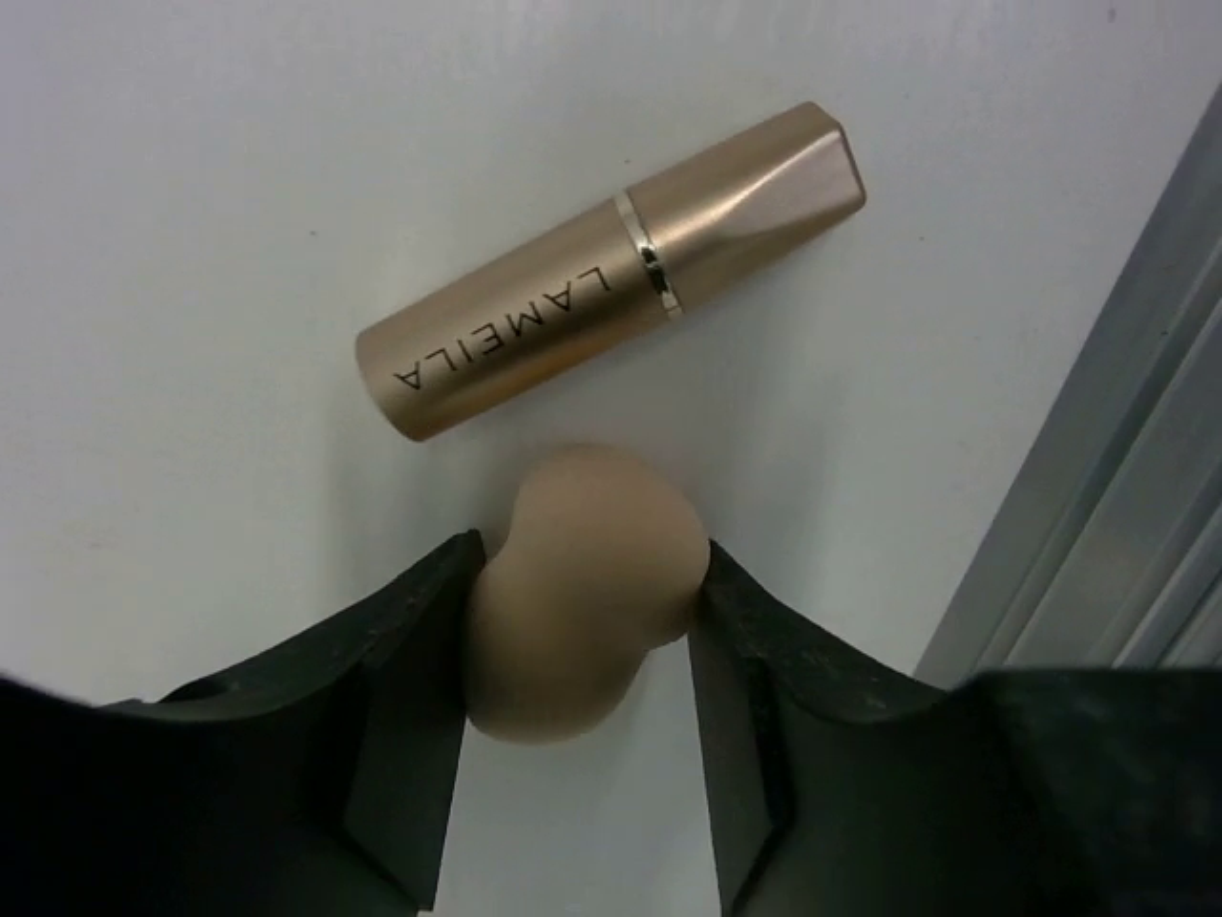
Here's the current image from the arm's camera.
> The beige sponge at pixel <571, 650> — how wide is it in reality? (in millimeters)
To grasp the beige sponge at pixel <571, 650>, the gripper must open about 34 millimeters.
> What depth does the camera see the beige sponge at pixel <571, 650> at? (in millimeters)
The distance from the camera to the beige sponge at pixel <571, 650> is 122 millimeters.
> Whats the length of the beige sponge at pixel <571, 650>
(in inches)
The estimated length of the beige sponge at pixel <571, 650> is 2.1 inches.
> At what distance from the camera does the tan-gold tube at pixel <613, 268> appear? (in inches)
In this image, the depth of the tan-gold tube at pixel <613, 268> is roughly 4.4 inches.
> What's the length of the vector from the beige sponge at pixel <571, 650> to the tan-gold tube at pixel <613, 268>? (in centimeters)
The beige sponge at pixel <571, 650> and the tan-gold tube at pixel <613, 268> are 6.1 centimeters apart.
